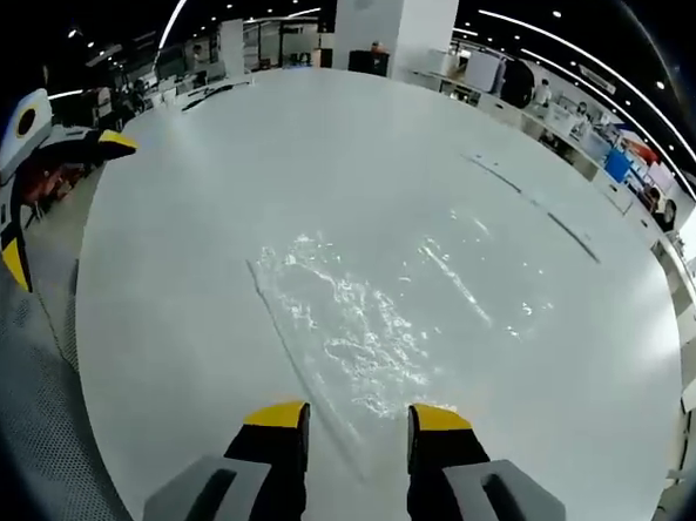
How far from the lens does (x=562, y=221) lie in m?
0.286

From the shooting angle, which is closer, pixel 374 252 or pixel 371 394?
pixel 371 394

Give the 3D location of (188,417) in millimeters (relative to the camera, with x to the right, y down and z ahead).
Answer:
(-101, 93, 106)

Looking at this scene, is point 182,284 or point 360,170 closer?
point 182,284

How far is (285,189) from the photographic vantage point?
0.832 feet

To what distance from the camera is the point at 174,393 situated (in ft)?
0.375

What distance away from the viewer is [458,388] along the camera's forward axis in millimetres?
131

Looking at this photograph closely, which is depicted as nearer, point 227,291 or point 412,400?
point 412,400

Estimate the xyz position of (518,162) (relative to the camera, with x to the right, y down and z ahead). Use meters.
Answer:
(0.362, -0.224, 0.414)

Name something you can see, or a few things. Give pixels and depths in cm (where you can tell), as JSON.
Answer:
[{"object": "white table", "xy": [215, 196], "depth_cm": 24.5}, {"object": "clear zip bag", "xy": [379, 325]}]

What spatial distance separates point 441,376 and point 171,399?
17.9 cm

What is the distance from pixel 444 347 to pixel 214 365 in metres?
0.153

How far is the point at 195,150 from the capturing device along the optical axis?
337 millimetres

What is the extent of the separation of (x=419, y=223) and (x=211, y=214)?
0.209m

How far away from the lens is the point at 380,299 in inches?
6.79

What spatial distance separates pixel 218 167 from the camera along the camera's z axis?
0.291 metres

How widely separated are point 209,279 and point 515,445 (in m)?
0.258

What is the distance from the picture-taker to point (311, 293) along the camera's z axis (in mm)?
172
